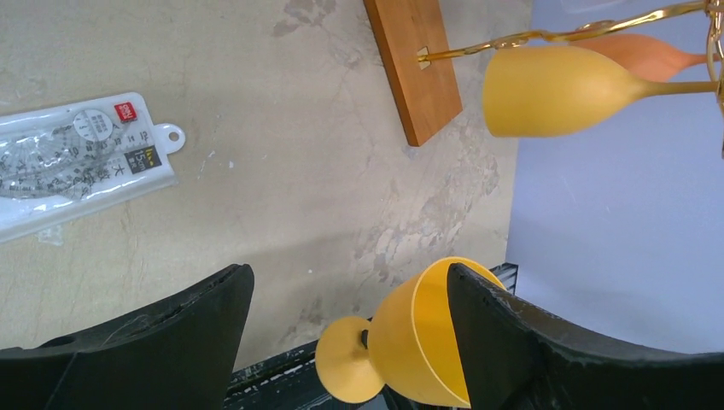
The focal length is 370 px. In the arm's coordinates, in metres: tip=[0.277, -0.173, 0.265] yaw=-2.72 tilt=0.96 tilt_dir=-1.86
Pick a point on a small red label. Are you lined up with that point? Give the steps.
Small red label: at (124, 108)
Where the gripper would land, going straight down: (166, 202)
Gap right in the image: about -0.028 m
Gap up in the image: about 0.080 m
Image right, in the arm's axes = (cos(yaw), sin(yaw)) = (cos(-2.72), sin(-2.72)) = (-0.912, -0.409)
Image up, in the arm's axes = (-sin(yaw), cos(yaw)) = (0.409, -0.912)
Move = gap right * image right + gap up * image up = -0.028 * (-0.912, -0.409) + 0.080 * (0.409, -0.912) = (0.058, -0.062) m
Goal = tip + move = (0.277, -0.173) + (0.058, -0.062) = (0.335, -0.235) m
Length of the move = sqrt(0.058^2 + (-0.062)^2) = 0.085 m
Lined up (within 0.02 m)? 0.085 >= 0.02, so no
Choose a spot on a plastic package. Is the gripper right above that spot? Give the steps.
Plastic package: at (84, 149)
Where the gripper would land, going straight down: (166, 202)
Gap right in the image: about -0.057 m
Gap up in the image: about 0.047 m
Image right, in the arm's axes = (cos(yaw), sin(yaw)) = (cos(-2.72), sin(-2.72)) = (-0.912, -0.409)
Image up, in the arm's axes = (-sin(yaw), cos(yaw)) = (0.409, -0.912)
Move = gap right * image right + gap up * image up = -0.057 * (-0.912, -0.409) + 0.047 * (0.409, -0.912) = (0.071, -0.020) m
Goal = tip + move = (0.277, -0.173) + (0.071, -0.020) = (0.348, -0.193) m
Length of the move = sqrt(0.071^2 + (-0.020)^2) = 0.074 m
Lined up (within 0.02 m)? 0.074 >= 0.02, so no
